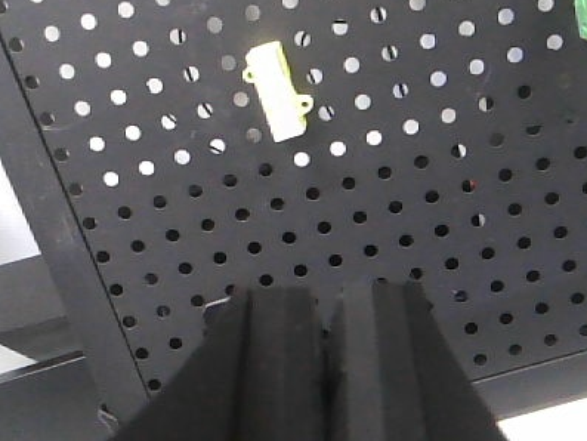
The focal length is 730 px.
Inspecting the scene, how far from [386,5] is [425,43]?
0.073ft

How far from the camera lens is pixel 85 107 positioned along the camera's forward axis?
0.964ft

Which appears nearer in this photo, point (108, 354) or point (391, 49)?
point (391, 49)

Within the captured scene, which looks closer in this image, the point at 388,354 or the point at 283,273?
the point at 388,354

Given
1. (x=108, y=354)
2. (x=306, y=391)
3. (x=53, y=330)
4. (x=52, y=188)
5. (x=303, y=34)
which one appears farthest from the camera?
(x=53, y=330)

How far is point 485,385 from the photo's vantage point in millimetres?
325

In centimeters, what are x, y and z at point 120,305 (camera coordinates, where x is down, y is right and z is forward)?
(3.5, -7.3, 31.7)

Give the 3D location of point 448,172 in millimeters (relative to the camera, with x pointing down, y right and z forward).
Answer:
(-19, 63, 293)

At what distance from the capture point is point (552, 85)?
280 mm

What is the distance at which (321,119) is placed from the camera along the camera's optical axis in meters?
0.289

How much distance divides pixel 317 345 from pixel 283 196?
0.669 ft

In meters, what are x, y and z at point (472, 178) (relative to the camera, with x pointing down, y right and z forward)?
(-0.017, 0.073, 0.294)

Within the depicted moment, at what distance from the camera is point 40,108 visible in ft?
0.959

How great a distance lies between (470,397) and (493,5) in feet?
0.725

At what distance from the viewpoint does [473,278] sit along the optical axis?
308mm

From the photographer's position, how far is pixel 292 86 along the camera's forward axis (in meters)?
0.274

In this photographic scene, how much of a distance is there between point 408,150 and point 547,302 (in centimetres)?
9.0

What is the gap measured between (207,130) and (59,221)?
72 mm

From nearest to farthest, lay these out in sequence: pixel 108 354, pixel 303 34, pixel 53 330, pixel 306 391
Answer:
pixel 306 391 → pixel 303 34 → pixel 108 354 → pixel 53 330

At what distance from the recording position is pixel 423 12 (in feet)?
0.894

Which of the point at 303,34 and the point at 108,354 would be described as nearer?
the point at 303,34

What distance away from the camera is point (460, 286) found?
309mm

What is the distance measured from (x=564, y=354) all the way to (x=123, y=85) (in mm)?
216
